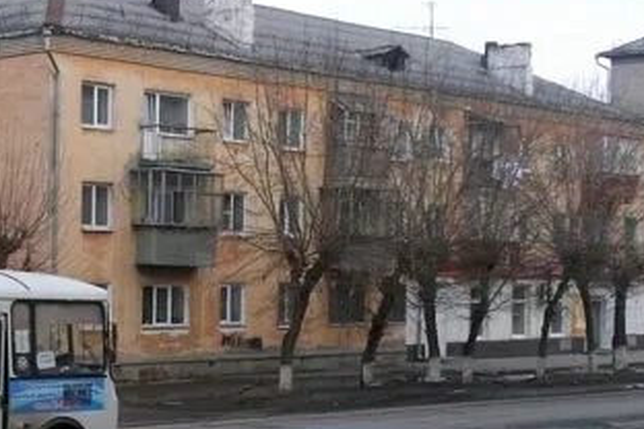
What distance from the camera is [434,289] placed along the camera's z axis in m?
38.5

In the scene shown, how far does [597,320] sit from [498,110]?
21.8 metres

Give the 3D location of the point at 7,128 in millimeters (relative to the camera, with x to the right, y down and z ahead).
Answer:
(-9391, -2566, 41403)

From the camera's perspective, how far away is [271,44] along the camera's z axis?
4818cm

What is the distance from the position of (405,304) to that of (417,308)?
14.4 ft

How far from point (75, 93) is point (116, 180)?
3109 millimetres

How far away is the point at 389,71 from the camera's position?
44142mm

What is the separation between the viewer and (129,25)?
4405 cm

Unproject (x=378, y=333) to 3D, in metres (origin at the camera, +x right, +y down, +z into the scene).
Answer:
(1.59, 3.35, 39.52)

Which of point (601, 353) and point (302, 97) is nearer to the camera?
point (302, 97)

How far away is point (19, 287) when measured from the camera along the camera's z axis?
18.0 m

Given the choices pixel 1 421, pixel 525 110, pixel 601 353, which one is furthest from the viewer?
pixel 601 353

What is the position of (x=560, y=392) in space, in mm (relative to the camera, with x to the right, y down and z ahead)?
(6600, 4960, 39150)

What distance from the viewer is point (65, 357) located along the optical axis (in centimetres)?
1838

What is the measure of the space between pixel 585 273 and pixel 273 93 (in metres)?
11.7

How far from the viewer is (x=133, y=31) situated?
43.7 metres

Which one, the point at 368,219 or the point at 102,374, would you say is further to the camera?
the point at 368,219

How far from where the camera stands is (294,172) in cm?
3912

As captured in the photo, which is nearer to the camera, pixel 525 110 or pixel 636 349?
pixel 525 110

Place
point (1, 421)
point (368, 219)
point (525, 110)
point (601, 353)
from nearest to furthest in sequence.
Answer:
1. point (1, 421)
2. point (368, 219)
3. point (525, 110)
4. point (601, 353)

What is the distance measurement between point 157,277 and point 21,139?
628cm

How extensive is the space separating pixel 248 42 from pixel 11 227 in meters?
12.8

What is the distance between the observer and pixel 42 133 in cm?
4069
